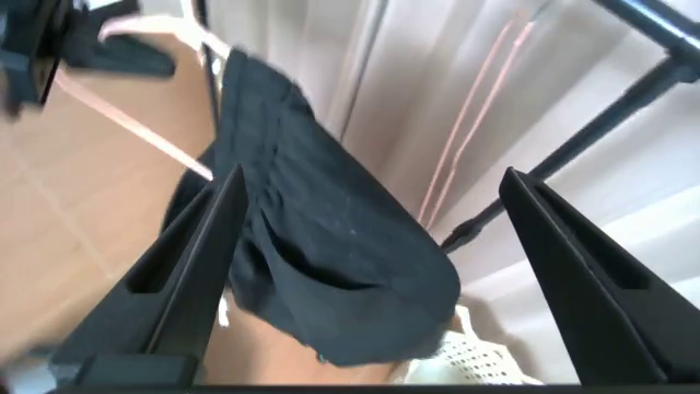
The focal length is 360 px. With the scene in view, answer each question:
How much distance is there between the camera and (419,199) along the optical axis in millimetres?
1197

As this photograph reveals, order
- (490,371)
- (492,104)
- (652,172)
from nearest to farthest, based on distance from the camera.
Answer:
1. (652,172)
2. (492,104)
3. (490,371)

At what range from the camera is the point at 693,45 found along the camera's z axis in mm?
267

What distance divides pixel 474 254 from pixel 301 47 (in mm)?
867

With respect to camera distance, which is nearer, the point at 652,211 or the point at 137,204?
the point at 652,211

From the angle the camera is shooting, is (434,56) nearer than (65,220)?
Yes

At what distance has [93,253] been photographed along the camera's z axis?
1212 mm

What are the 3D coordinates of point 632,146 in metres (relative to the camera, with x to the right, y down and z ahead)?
(0.515, -0.097, 0.622)

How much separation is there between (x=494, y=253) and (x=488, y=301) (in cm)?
26.2

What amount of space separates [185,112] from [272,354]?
1.127m

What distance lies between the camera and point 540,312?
105.2 cm

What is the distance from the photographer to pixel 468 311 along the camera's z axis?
1.365 metres

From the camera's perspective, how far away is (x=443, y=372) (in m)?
1.255

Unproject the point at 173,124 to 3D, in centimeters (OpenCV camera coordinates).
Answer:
(-78.1, -33.8, 155.6)

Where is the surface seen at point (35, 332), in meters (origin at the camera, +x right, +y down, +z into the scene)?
(-0.966, 0.409, 1.065)

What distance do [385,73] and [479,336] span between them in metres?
1.089

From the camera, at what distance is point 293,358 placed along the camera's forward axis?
1.213 metres

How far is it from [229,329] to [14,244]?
30.20 inches

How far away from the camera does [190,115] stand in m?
1.598

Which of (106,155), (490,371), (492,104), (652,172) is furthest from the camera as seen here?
(106,155)

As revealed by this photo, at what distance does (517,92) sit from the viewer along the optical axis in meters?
0.723

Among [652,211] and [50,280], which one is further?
[50,280]

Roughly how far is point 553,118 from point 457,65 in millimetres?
225
